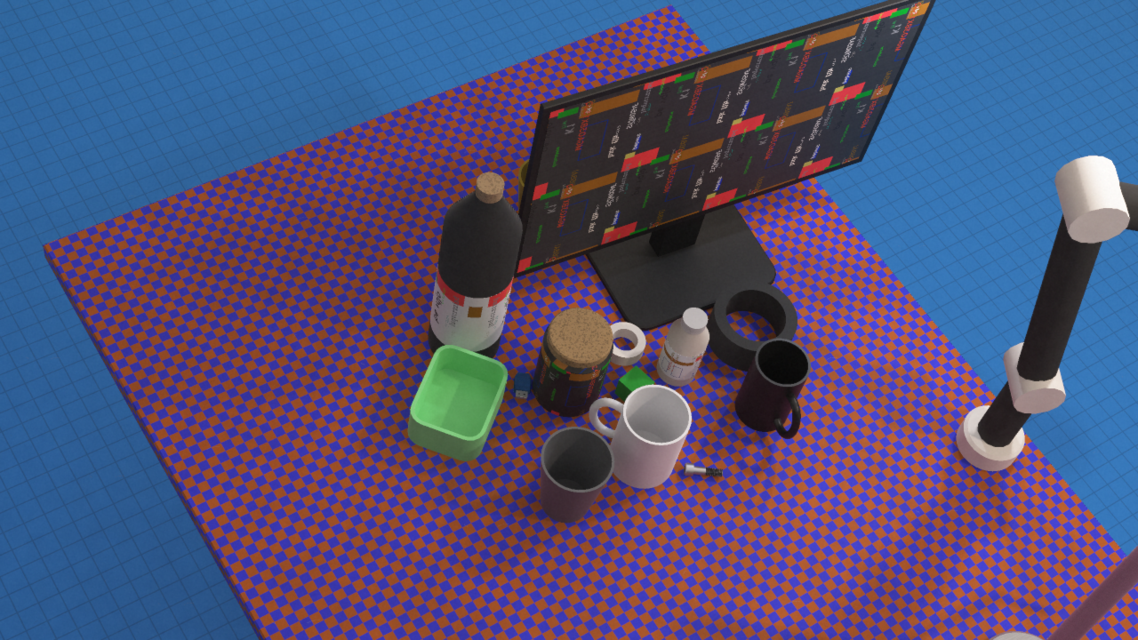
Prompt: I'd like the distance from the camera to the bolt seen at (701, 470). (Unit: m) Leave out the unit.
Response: 2.01

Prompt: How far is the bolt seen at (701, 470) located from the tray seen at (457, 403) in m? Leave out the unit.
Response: 0.30

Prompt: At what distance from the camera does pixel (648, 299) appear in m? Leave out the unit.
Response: 2.13

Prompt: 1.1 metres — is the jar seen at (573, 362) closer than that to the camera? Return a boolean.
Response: false

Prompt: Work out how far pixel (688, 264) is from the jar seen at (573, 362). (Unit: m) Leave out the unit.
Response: 0.31

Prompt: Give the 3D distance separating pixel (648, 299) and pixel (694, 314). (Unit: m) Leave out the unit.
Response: 0.14

